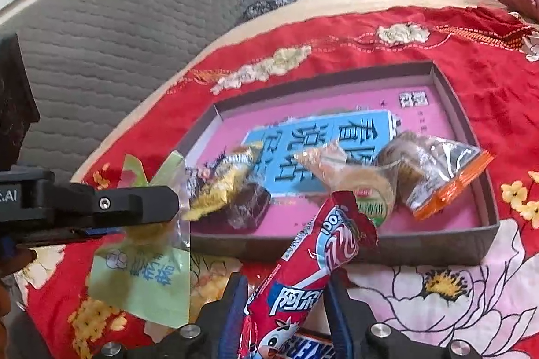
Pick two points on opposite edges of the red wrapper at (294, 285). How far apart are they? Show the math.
Real size ≈ 2.3 cm
Opposite edges: (274, 267), (315, 304)
Size in the image = √((315 - 274)² + (304 - 267)²) = 55 px
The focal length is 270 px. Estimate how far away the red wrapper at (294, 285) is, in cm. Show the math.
Distance = focal length · real size / size in the image = 270 · 2.3 / 55 = 11.3 cm
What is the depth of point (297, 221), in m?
0.20
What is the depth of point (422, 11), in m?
0.39
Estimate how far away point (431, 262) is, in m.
0.14
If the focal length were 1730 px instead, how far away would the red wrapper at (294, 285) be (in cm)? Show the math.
Distance = focal length · real size / size in the image = 1730 · 2.3 / 55 = 72.3 cm
